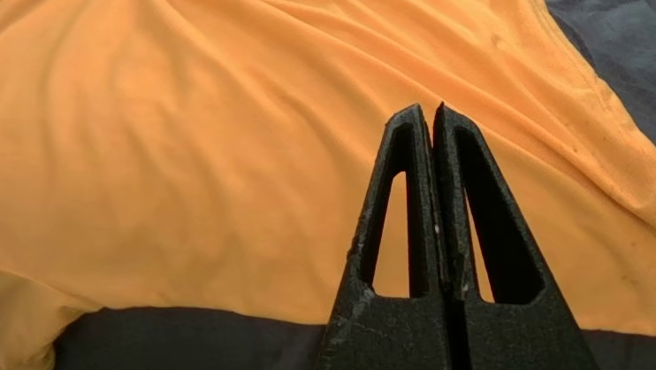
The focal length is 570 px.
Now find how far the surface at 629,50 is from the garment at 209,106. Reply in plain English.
Measured point to point, the garment at 209,106 and the surface at 629,50 are 29 centimetres apart.
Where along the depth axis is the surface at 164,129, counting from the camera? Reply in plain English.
The distance from the camera to the surface at 164,129 is 37 centimetres.
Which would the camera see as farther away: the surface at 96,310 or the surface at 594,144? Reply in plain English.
Of the surface at 96,310 and the surface at 594,144, the more remote from the camera is the surface at 96,310.
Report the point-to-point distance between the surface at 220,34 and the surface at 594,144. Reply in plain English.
A straight line from the surface at 220,34 to the surface at 594,144 would be 26 centimetres long.
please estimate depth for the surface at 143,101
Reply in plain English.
From where the picture was taken, the surface at 143,101 is about 38 centimetres away.
